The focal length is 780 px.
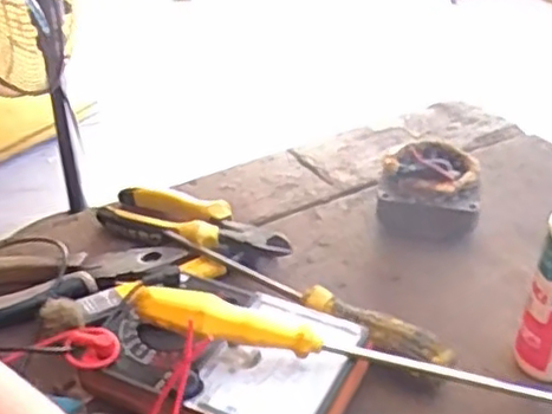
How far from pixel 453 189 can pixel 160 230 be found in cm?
21.9

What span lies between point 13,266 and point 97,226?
0.08 meters

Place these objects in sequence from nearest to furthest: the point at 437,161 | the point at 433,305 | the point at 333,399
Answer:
the point at 333,399
the point at 433,305
the point at 437,161

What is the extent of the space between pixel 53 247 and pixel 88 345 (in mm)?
125

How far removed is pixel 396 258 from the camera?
1.908ft

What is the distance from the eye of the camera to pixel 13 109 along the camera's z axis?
183.1 centimetres

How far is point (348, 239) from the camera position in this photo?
603mm

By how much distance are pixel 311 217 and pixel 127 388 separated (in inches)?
9.28

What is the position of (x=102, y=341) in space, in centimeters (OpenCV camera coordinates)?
(-10.3, 7.9, 45.8)

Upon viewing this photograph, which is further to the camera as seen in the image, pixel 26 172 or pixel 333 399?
pixel 26 172

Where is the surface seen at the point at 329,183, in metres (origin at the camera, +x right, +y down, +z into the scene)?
(0.046, -0.020, 0.672)

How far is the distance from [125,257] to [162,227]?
0.118 ft

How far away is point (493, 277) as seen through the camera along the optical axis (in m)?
0.56

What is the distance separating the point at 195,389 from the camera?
1.408 ft

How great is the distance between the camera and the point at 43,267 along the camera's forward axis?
0.55 m

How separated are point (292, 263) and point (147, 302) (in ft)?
0.57

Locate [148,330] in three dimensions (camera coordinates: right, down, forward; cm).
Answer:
(-7.7, 7.4, 46.7)

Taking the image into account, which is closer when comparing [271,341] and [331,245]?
[271,341]

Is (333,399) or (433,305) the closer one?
(333,399)

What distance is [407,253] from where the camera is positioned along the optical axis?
23.08 inches

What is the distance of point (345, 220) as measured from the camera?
626 mm

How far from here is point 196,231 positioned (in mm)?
571

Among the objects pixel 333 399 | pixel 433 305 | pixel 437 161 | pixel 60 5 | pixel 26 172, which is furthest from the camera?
pixel 26 172
